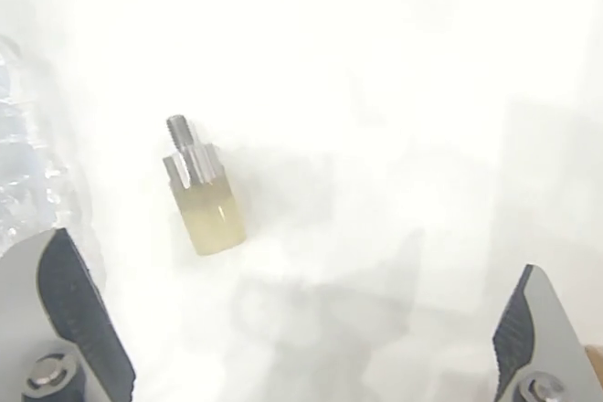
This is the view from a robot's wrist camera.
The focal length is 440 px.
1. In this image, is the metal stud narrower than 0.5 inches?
no
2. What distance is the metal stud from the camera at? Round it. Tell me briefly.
Around 8 inches.
